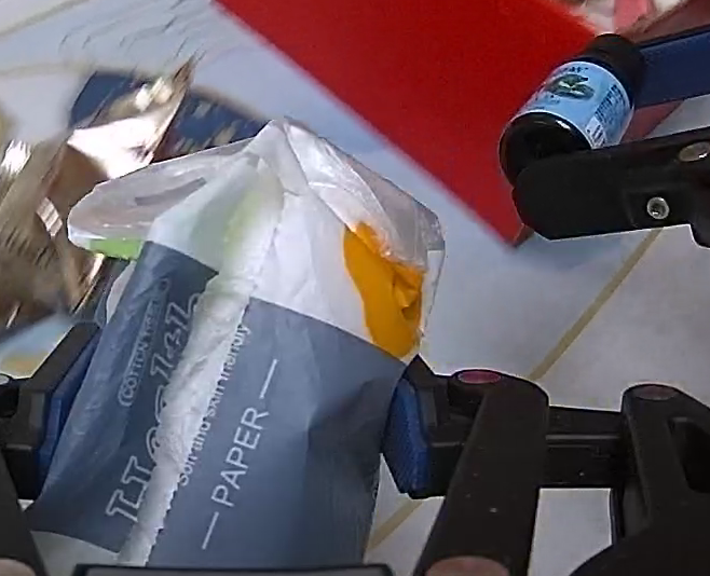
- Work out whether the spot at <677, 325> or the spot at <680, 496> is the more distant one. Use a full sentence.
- Checking the spot at <677, 325> against the spot at <680, 496>, the farther from the camera turns out to be the spot at <677, 325>.
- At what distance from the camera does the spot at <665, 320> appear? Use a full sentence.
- Seen from the camera, the spot at <665, 320> lies at a depth of 32.5 cm.
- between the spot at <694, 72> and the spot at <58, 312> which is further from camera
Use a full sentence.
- Comparing how far the spot at <694, 72> and the spot at <58, 312> are from the camera, the farther is the spot at <58, 312>.
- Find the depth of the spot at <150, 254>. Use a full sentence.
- From where the picture was taken, the spot at <150, 254> is about 10.6 cm away.
